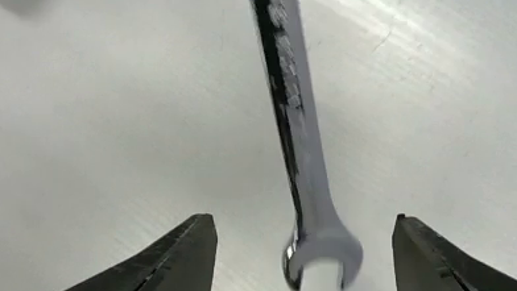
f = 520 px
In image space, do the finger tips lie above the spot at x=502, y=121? no
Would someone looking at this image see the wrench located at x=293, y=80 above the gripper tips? yes
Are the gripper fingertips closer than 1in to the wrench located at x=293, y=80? no
